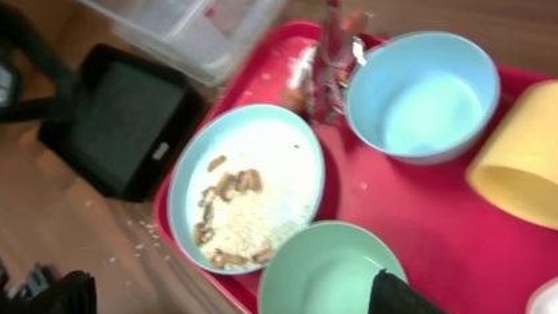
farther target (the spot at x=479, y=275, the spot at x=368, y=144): The spot at x=368, y=144.
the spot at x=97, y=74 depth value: 69 cm.
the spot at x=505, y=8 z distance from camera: 42 cm.
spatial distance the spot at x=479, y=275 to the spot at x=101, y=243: 42 cm.
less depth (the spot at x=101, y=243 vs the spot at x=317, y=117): The spot at x=317, y=117.
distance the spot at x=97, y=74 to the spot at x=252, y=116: 34 cm.
